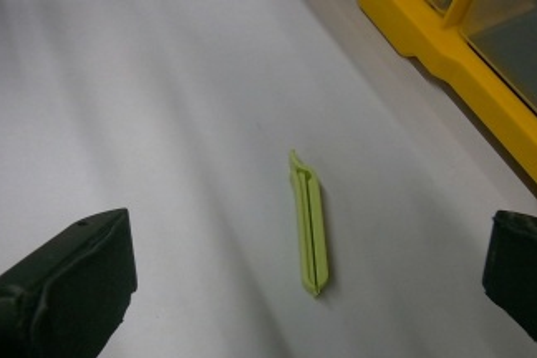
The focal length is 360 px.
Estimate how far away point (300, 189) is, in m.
0.162
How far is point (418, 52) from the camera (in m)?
0.196
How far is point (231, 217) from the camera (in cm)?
16.8
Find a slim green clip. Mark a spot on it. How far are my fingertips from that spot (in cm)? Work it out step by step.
Where the fingertips would meet: at (306, 219), depth ≈ 11.2 cm
Slim green clip: at (309, 226), depth ≈ 15.4 cm
Forward = object depth − fingertip depth = 15.4 − 11.2 = 4.2 cm
Right of the fingertips ≈ 0.4 cm
Down from the fingertips ≈ 0.5 cm
Distance = √(forward² + right² + down²) = √(4.2² + 0.4² + 0.5²) = 4.2 cm
